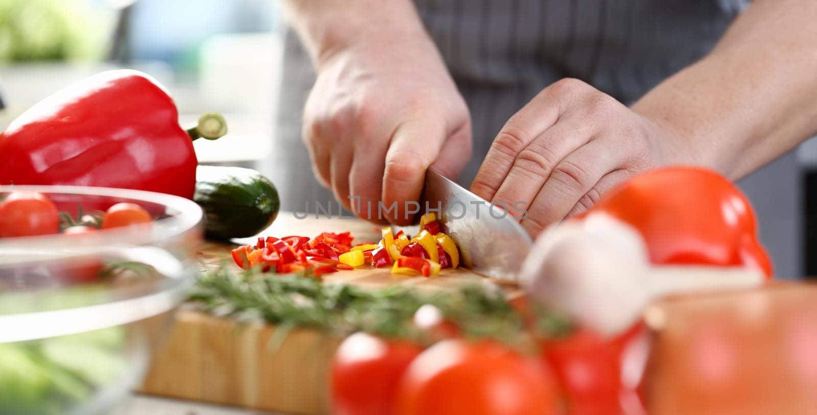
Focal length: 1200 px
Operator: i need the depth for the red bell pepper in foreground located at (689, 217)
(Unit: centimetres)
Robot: The camera is separated from the red bell pepper in foreground located at (689, 217) by 51.9 cm.
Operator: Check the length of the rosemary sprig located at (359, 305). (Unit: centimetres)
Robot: Along its longest axis, the rosemary sprig located at (359, 305) measures 17.0 cm.
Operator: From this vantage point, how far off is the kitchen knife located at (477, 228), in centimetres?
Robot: The camera is separated from the kitchen knife located at (477, 228) by 69.1 cm.
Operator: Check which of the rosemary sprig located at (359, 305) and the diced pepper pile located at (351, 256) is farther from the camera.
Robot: In terms of distance to the camera, between the rosemary sprig located at (359, 305) and the diced pepper pile located at (351, 256) the larger belongs to the diced pepper pile.
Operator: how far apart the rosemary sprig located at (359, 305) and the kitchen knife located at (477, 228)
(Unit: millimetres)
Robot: From the rosemary sprig located at (359, 305) to the kitchen knife located at (477, 228) it is 157 mm.
